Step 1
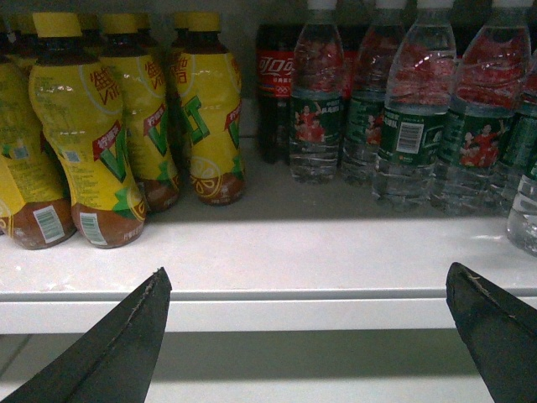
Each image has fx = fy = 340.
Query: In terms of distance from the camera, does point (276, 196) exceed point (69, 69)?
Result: yes
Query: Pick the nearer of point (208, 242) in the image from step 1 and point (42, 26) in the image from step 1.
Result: point (42, 26) in the image from step 1
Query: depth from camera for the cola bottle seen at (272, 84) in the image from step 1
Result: 45.0 cm
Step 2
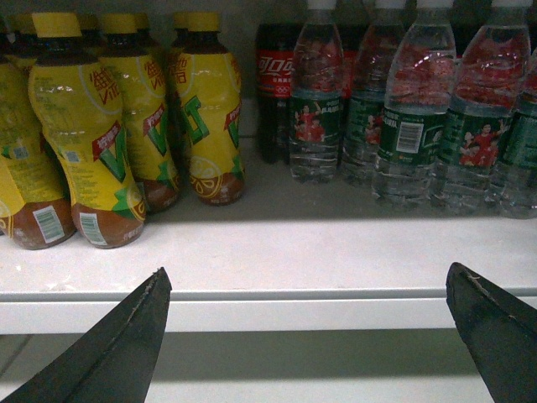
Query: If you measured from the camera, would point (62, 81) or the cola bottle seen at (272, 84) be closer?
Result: point (62, 81)
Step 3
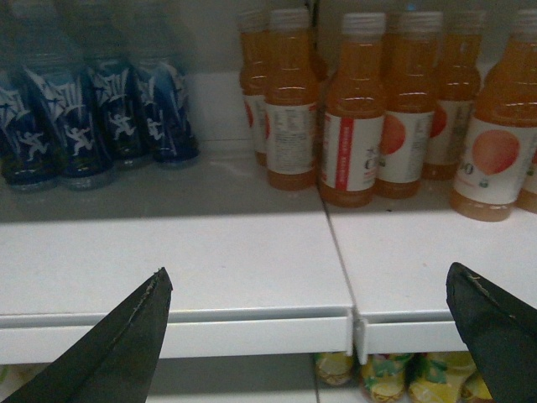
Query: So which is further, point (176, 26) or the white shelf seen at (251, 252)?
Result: point (176, 26)
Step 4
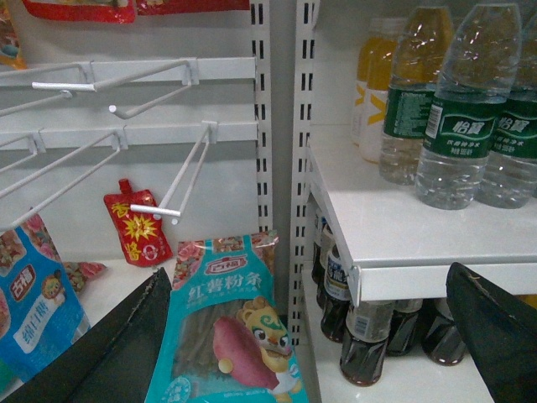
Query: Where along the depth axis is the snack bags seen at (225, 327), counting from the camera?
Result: 47.4 cm
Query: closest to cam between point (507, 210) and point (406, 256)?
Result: point (406, 256)
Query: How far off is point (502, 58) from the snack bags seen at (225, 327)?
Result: 44.3 cm
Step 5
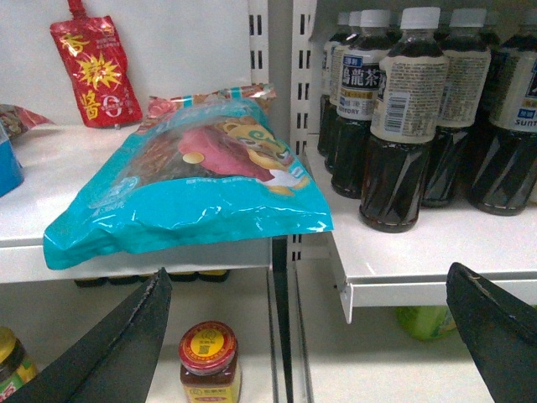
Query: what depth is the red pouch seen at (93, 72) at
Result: 50.4 cm
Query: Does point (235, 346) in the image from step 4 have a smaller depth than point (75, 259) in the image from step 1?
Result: no
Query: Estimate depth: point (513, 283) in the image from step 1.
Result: 29.7 cm
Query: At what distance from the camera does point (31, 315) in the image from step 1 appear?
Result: 28.0 cm
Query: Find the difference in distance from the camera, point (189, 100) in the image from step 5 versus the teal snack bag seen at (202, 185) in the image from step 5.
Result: 27.1 cm
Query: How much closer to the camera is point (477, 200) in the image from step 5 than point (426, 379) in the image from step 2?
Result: 6.8 cm
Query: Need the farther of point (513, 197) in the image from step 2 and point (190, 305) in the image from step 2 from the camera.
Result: point (513, 197) in the image from step 2
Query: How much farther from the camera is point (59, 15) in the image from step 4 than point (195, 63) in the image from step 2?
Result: 12.6 cm
